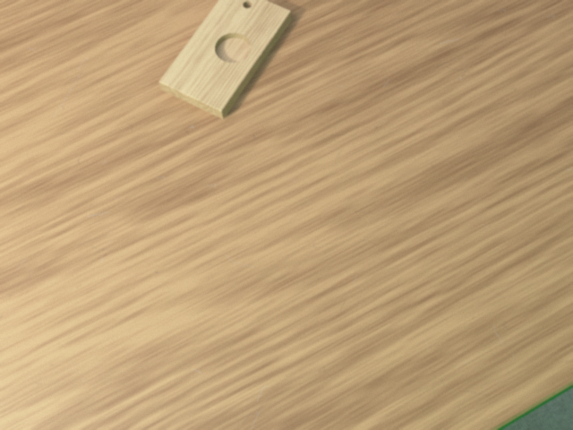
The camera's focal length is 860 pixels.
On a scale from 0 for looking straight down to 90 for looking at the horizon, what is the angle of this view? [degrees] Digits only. 25
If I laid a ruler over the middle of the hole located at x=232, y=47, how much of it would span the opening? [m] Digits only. 0.03
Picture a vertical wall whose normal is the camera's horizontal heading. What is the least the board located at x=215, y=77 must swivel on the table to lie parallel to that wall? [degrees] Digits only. 60
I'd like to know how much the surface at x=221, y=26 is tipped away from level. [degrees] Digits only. 0
